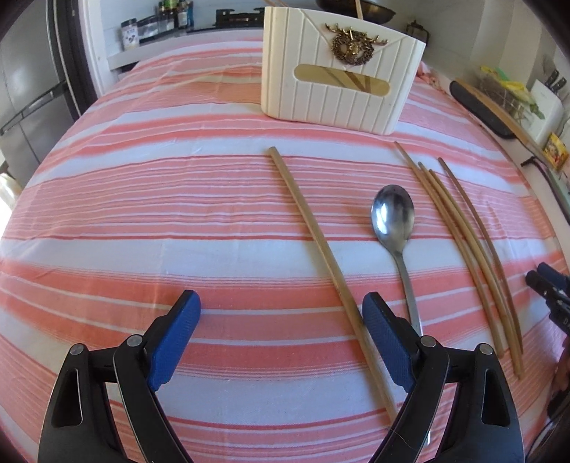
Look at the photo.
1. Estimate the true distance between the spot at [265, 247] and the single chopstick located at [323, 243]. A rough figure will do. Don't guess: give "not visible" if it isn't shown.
about 4 cm
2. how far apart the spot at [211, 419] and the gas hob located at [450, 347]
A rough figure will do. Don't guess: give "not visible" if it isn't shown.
not visible
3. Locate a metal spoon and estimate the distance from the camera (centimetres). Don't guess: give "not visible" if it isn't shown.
[393, 214], 14 cm
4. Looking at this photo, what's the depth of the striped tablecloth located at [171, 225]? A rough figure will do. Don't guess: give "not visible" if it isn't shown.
about 14 cm
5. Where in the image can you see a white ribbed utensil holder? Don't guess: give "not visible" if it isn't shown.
[341, 81]
